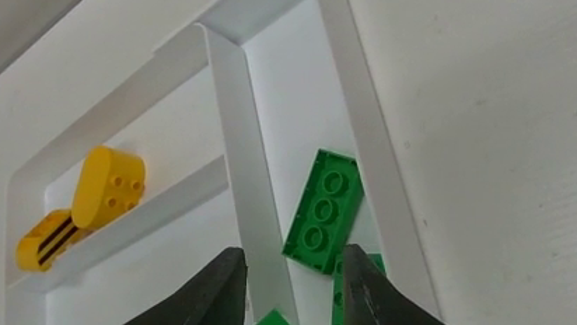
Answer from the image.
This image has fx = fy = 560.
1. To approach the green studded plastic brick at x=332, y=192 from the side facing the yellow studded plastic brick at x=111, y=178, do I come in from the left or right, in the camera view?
left
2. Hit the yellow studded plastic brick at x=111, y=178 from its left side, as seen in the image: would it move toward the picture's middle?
yes
